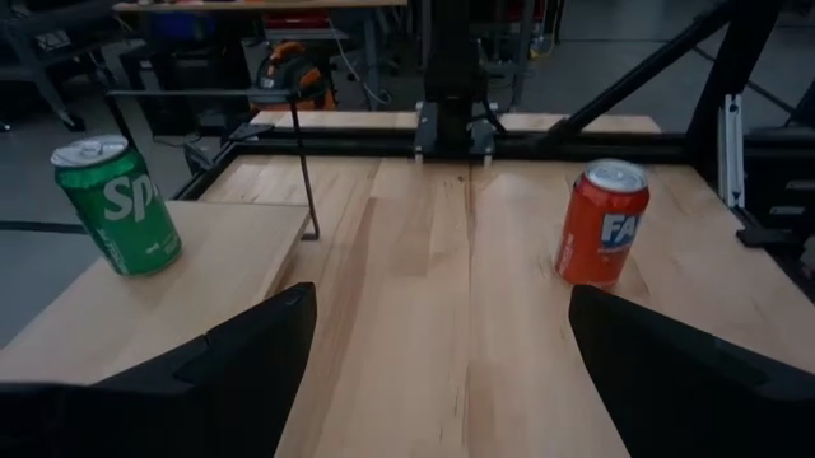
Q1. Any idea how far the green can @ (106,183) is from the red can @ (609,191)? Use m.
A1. 0.422 meters

